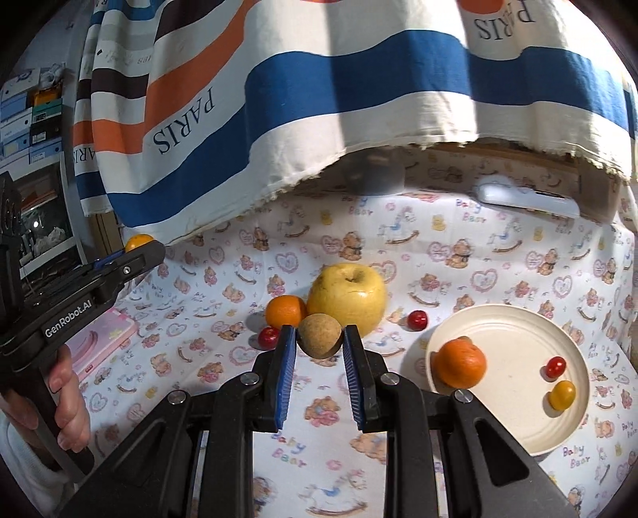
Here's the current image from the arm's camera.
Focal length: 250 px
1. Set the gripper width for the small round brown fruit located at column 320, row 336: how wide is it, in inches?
0.8 in
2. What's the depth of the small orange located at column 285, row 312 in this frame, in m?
0.268 m
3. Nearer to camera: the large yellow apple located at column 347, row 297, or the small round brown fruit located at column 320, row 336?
The small round brown fruit
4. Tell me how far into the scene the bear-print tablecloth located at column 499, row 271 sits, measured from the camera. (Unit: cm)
23.8 cm
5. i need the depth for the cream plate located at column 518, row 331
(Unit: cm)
21.3 cm
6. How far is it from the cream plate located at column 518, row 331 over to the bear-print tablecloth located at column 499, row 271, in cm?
7.8 cm
